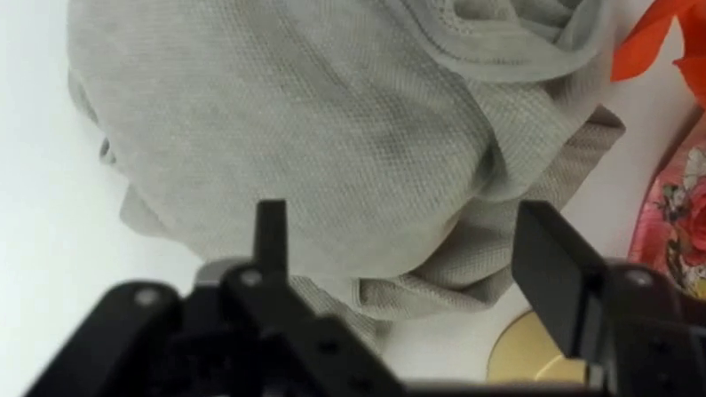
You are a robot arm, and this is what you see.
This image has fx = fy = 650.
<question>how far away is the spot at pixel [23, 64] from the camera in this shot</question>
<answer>30.2cm.</answer>
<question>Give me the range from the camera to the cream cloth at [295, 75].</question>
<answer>22.6cm.</answer>
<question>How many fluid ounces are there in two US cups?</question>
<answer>16 US fluid ounces</answer>
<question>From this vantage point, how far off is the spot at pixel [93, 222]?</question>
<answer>34.3cm.</answer>
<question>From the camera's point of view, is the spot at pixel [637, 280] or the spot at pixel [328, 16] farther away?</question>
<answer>The spot at pixel [328, 16].</answer>
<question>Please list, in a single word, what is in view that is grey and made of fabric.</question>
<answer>Cloth</answer>
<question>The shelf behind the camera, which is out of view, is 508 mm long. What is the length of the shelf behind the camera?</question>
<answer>The shelf behind the camera is 508 mm long.</answer>
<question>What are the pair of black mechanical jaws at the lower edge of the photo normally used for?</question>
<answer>They are normally used for gripping and holding objects.</answer>
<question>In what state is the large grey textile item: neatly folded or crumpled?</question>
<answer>Crumpled</answer>
